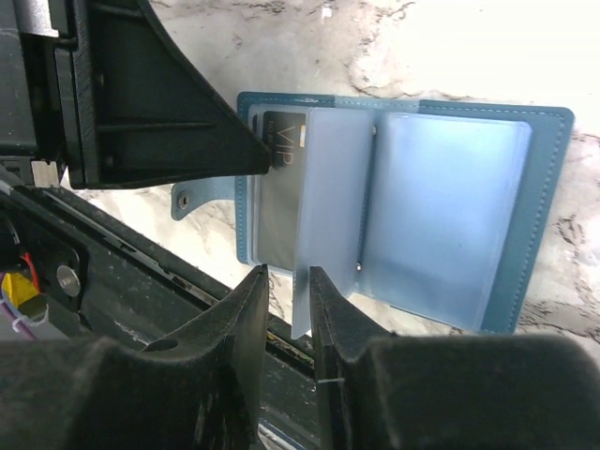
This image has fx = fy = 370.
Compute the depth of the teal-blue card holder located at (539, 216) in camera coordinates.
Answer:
14.8 centimeters.
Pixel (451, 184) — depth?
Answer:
15.8 centimeters.
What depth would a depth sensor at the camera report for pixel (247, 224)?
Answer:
21.9 centimeters.
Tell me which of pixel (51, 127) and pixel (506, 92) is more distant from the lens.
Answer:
Pixel (506, 92).
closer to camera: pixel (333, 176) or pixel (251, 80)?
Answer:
Pixel (333, 176).
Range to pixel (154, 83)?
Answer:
14.1 centimeters.
